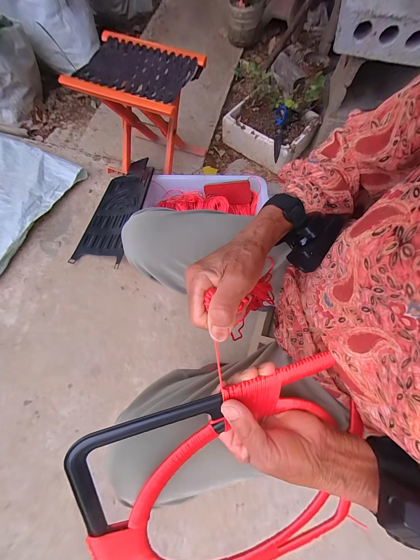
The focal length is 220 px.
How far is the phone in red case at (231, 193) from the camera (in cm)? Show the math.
Edges: (204, 194), (251, 191)
Actual span ≈ 16.2 cm
Span in the image = sqrt((251 - 204)^2 + (194 - 191)^2) = 47 px
Depth = focal length * actual span / span in the image = 220 * 16.2 / 47 = 75.8 cm
